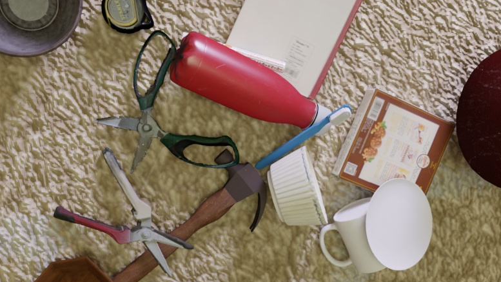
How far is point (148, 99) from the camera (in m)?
0.807
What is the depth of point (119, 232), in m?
0.812
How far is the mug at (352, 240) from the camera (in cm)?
89.8
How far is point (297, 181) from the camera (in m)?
0.812
